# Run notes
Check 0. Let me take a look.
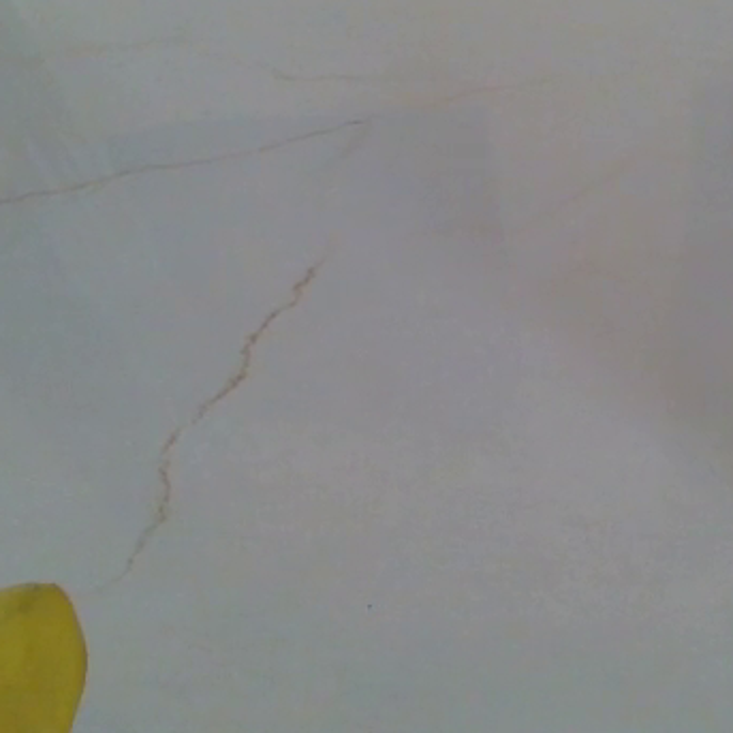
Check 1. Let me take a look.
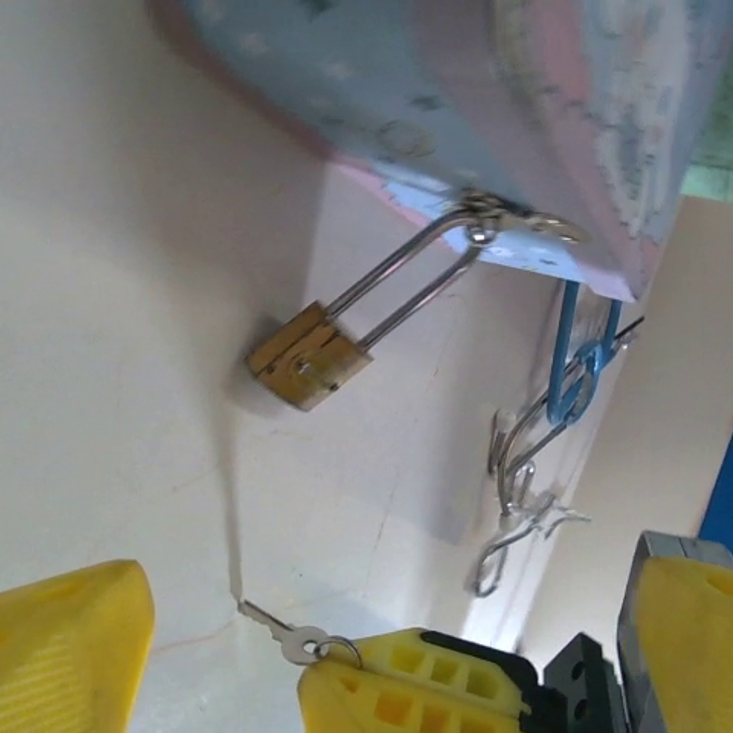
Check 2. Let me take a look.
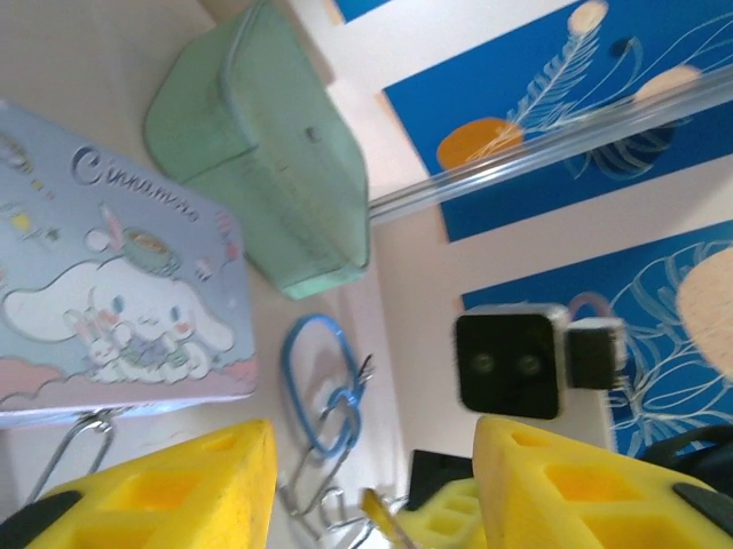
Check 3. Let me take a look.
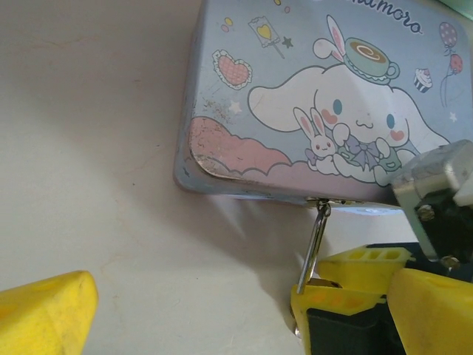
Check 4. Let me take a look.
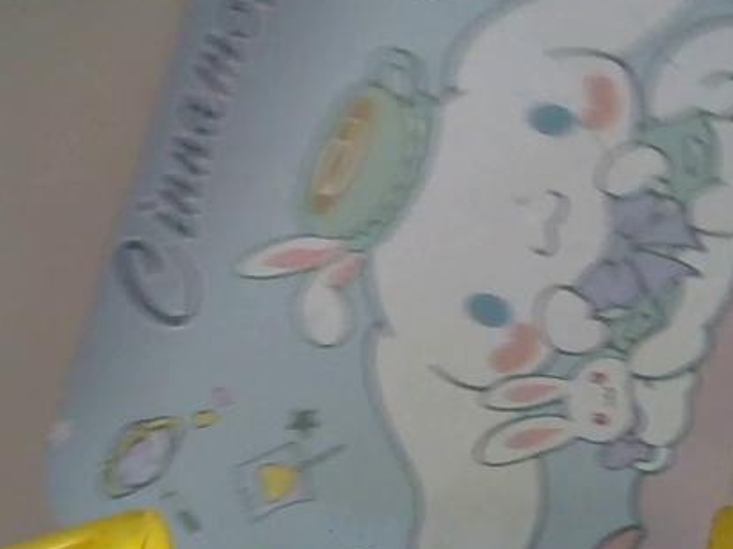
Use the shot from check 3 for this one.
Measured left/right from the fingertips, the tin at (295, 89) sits 2.7 cm to the right.
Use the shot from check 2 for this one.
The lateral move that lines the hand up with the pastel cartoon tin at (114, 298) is 11.9 cm to the left.
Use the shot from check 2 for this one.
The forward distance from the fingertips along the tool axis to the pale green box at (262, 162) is 29.8 cm.
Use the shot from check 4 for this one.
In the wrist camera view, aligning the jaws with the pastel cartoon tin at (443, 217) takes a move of 0.2 cm to the right and 2.0 cm up.
